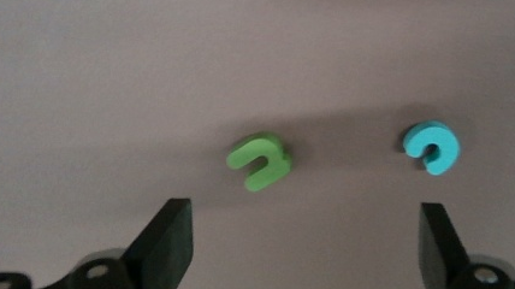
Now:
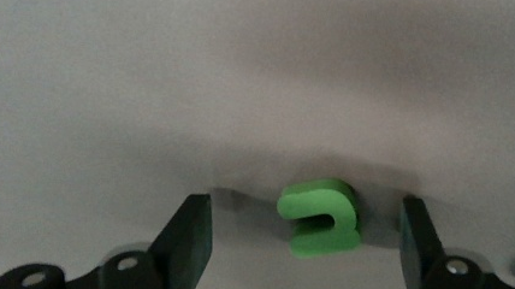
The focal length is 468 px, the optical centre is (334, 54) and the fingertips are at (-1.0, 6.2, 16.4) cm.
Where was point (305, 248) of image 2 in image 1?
[253, 184]
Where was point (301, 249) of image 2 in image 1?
[251, 185]
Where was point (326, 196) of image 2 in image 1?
[258, 144]
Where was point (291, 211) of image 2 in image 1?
[236, 162]
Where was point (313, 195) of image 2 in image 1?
[249, 146]
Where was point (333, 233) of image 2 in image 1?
[269, 167]
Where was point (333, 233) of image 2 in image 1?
[269, 167]
